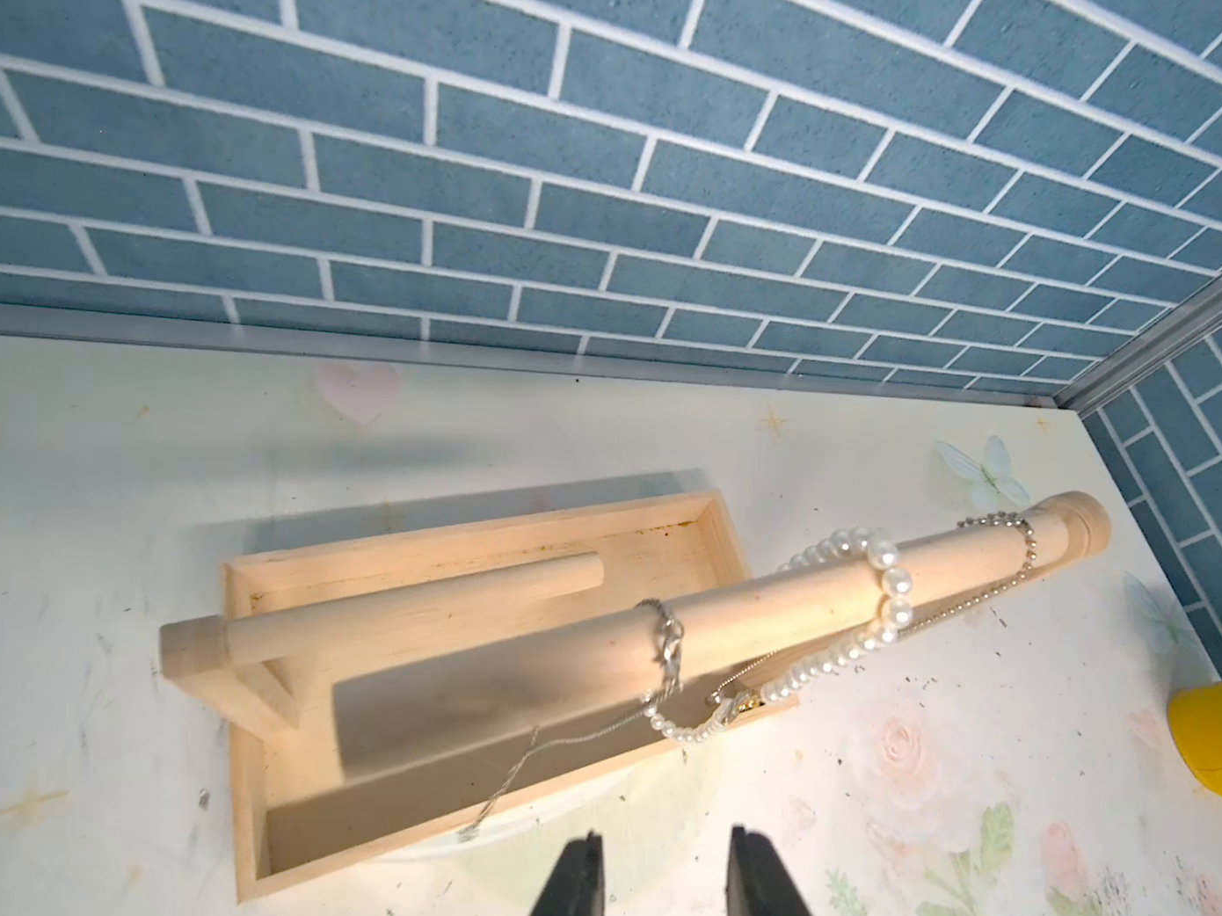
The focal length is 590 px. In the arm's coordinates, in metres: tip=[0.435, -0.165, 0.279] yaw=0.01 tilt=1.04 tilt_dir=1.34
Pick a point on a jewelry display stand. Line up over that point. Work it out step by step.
Jewelry display stand: at (411, 685)
Where the gripper would land: (478, 867)
Offset right in the picture ≈ -0.043 m
Offset up in the picture ≈ 0.028 m
Picture right, in the arm's axes = (cos(yaw), sin(yaw)) = (cos(0.01), sin(0.01)) = (1.000, 0.010)
Picture up, in the arm's axes = (-sin(yaw), cos(yaw)) = (-0.010, 1.000)
Move = offset right * picture right + offset up * picture up = -0.043 * (1.000, 0.010) + 0.028 * (-0.010, 1.000) = (-0.043, 0.028) m
New position = tip + move = (0.435, -0.165) + (-0.043, 0.028) = (0.392, -0.137) m
Distance to move = sqrt((-0.043)^2 + 0.028^2) = 0.051 m
Lined up to begin with (within 0.02 m)? 0.051 >= 0.02, so no
